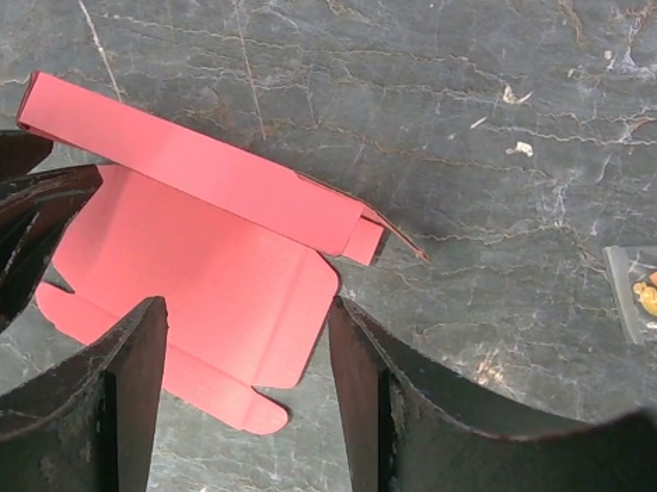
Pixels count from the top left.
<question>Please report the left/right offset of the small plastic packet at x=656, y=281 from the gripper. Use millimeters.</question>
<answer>Right: 169 mm</answer>
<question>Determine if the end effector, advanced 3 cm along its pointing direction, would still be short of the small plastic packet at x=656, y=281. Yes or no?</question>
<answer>Yes</answer>
